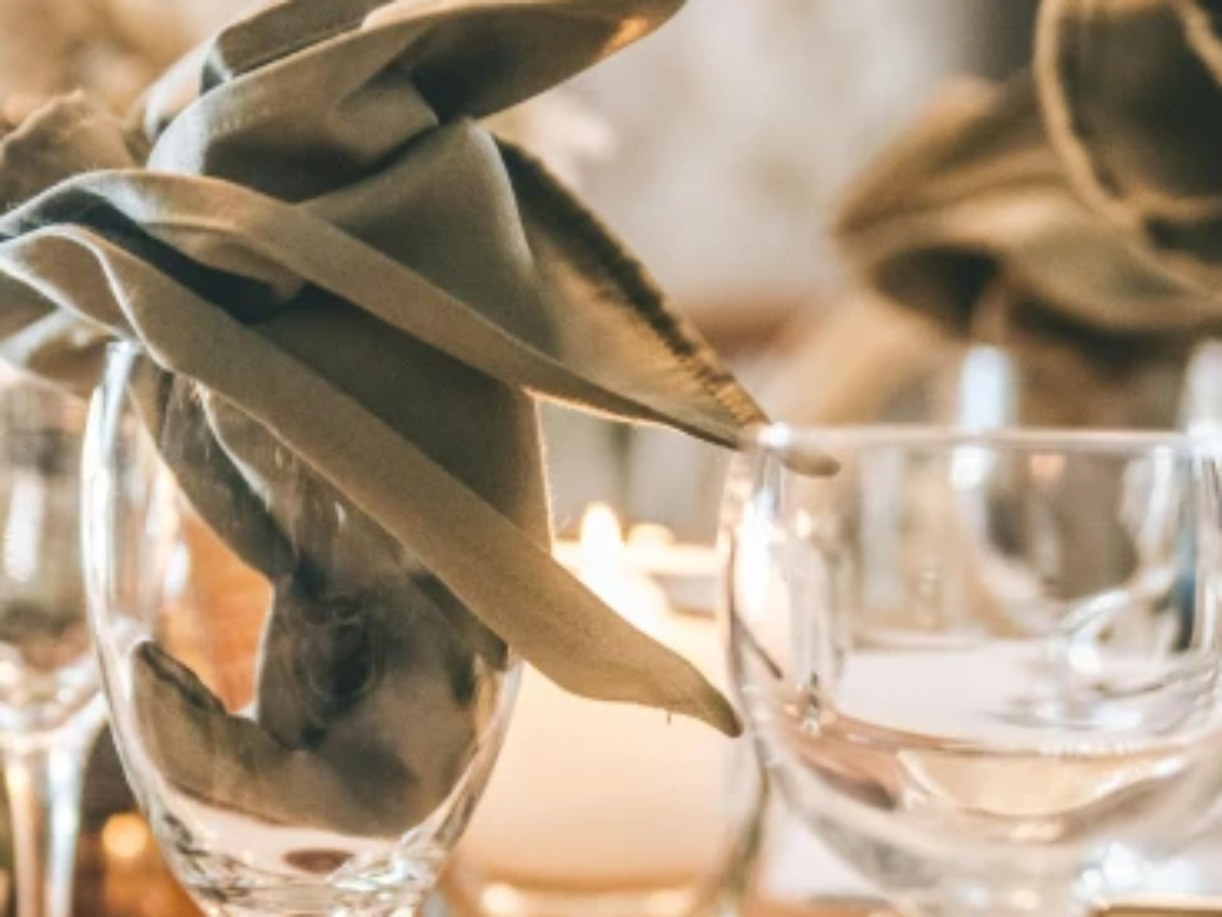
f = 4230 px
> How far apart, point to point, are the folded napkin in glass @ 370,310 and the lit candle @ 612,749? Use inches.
10.6 inches.
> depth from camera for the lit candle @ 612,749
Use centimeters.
97.7 centimeters.
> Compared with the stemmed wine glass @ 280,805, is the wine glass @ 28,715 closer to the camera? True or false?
False.
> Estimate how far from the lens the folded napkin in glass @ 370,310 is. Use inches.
28.7 inches.
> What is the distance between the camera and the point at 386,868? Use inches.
30.0 inches.
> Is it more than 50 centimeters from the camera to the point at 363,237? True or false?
True.
